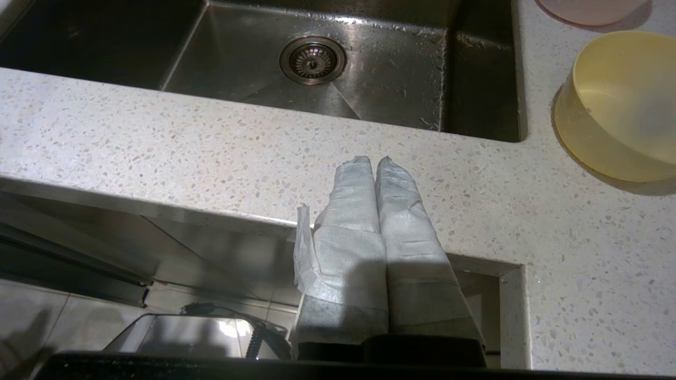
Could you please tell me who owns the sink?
I'm afraid I can't tell who owns it from the photo.
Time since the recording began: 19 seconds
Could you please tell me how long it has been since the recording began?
It has been 19 seconds since the recording began.
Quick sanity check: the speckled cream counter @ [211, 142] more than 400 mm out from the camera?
No
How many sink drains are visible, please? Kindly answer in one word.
One
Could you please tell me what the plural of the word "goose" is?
The plural of "goose" is "geese".
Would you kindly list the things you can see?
I can see a metal sink with a drain, a speckled countertop, a yellow container, part of a pinkish round item, and two wrapped gripper fingers.
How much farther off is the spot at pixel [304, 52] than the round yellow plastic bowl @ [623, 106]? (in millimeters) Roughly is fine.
308
